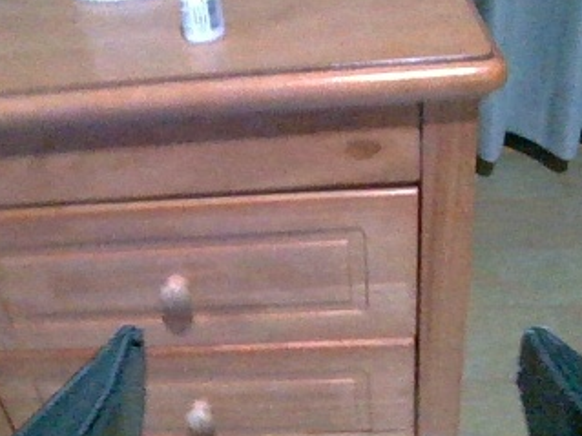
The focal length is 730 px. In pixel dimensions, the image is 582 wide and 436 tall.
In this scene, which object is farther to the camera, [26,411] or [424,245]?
[26,411]

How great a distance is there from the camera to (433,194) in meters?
0.525

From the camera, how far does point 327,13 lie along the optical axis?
1.849 feet

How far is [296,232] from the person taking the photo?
1.812ft

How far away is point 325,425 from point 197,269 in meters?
0.218

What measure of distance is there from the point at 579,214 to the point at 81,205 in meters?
0.856

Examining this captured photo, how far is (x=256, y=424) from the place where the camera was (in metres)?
0.691

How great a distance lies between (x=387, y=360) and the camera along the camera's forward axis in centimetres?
63.1

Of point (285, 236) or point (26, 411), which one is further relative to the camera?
point (26, 411)

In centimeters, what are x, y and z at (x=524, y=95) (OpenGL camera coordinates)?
(38.3, 20.2, -119.6)

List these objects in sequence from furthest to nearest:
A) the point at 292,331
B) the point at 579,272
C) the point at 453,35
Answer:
1. the point at 579,272
2. the point at 292,331
3. the point at 453,35

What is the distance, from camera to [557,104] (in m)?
1.184

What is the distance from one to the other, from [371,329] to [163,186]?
0.212 metres

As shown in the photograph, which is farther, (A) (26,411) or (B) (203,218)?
(A) (26,411)

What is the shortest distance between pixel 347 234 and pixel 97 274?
8.05 inches

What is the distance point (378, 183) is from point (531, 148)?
2.868ft

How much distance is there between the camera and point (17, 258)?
1.900 ft

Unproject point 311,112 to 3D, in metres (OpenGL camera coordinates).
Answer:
(0.013, 0.072, -0.489)

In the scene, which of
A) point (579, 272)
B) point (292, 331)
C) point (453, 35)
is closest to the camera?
point (453, 35)

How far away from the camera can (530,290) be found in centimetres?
101.8

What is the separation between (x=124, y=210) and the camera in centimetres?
54.6

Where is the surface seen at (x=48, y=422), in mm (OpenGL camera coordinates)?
(-26, -22, -79)

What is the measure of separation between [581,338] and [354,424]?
1.322 feet
